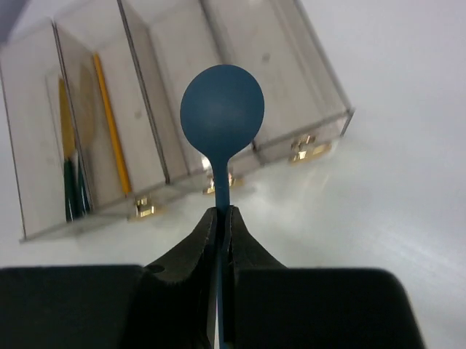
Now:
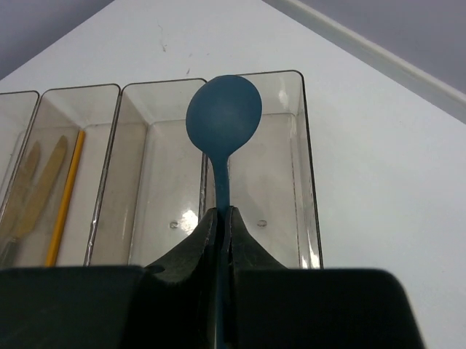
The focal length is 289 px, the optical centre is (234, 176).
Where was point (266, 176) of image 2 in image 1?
[256, 25]
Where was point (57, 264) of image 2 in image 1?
[125, 152]
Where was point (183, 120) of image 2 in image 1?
[173, 11]
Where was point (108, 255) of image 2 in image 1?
[162, 115]
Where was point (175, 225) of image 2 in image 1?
hidden
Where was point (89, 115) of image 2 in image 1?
[96, 35]
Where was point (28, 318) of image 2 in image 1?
on the gripper
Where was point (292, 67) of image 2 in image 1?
out of view
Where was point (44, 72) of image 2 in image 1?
[36, 24]
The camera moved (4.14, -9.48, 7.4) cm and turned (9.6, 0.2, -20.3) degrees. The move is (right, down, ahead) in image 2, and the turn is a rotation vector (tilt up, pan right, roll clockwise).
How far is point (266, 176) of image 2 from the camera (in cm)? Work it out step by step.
Match in image 1: (256, 25)
Lens distortion: small
Corrected for the turn = (256, 25) rotated by (-9.6, -0.2, 20.3) degrees = (293, 97)
Disparity in y = 97 - 176 = -79 px
Pixels from centre = 97 - 176 = -79 px
Depth = (focal length * move down - pixels from centre * move ahead) / disparity = (289 * (-9.48) - (-79) * 7.4) / (-79) = (-2739.72 - (-584.6)) / (-79) = -2155.12 / (-79) = 27.3 cm
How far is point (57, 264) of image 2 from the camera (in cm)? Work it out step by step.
Match in image 1: (125, 152)
Lens distortion: small
Corrected for the turn = (125, 152) rotated by (-9.6, -0.2, 20.3) degrees = (132, 163)
Disparity in y = 163 - 264 = -101 px
Pixels from centre = 163 - 176 = -13 px
Depth = (focal length * move down - pixels from centre * move ahead) / disparity = (289 * (-9.48) - (-13) * 7.4) / (-101) = (-2739.72 - (-96.2)) / (-101) = -2643.52 / (-101) = 26.2 cm
